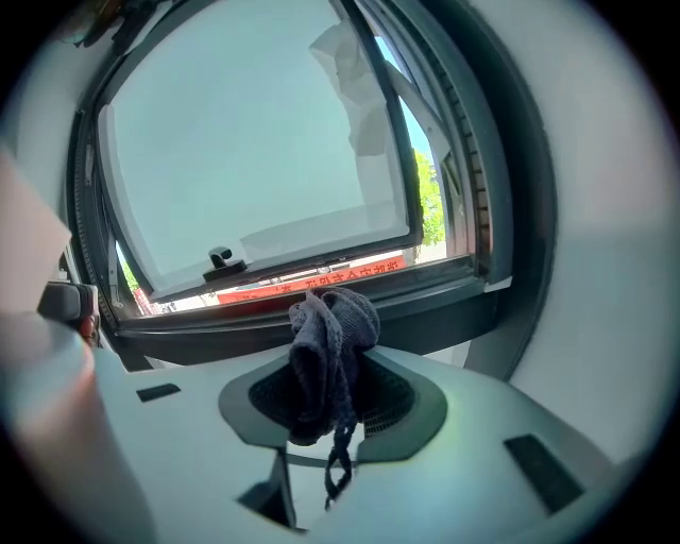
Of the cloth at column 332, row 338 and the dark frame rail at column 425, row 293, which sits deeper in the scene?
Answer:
the dark frame rail
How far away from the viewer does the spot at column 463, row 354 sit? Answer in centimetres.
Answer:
20.6 cm
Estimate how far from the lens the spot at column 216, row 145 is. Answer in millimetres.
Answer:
222 mm
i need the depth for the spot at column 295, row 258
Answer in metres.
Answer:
0.292 m
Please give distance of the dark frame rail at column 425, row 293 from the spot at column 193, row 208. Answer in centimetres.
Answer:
44.8 cm
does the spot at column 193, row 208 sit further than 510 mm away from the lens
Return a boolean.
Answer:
false
